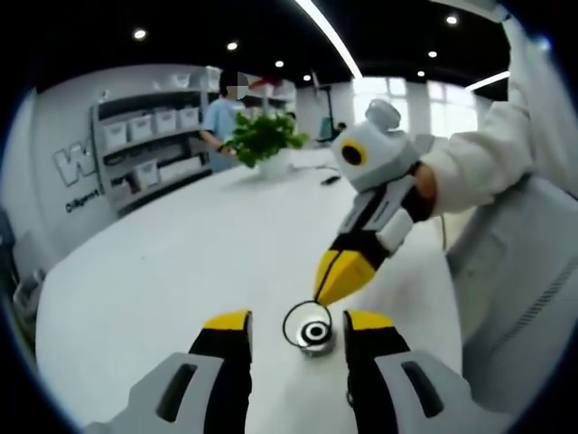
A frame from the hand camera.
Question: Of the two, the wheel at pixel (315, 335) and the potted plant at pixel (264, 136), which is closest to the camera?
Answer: The wheel.

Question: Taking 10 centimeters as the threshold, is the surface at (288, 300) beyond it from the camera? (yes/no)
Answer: Yes.

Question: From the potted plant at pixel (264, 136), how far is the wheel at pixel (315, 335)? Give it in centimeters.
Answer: Approx. 74.9 centimeters.

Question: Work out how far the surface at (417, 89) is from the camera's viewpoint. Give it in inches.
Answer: Approx. 122.7 inches.

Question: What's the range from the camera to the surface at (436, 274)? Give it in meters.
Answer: Approx. 0.225 meters.

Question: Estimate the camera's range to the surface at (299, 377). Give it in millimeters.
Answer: Approx. 138 millimeters.

